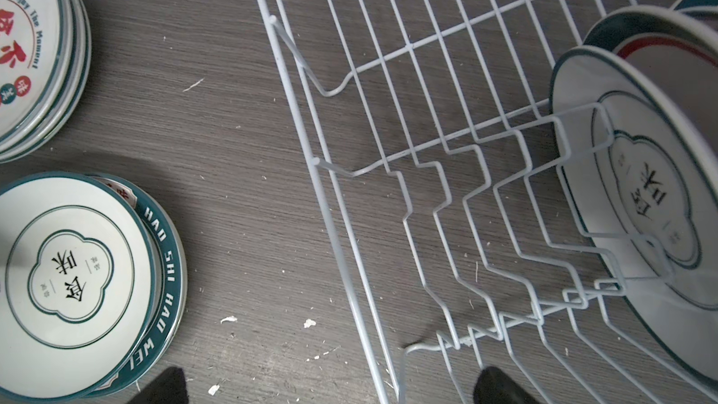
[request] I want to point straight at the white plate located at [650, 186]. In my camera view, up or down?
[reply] up
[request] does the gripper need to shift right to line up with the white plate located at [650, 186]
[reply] yes
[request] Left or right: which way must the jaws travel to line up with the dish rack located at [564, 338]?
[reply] right
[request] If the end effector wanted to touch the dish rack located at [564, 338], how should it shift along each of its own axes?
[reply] 189 mm right, 114 mm down and 119 mm forward
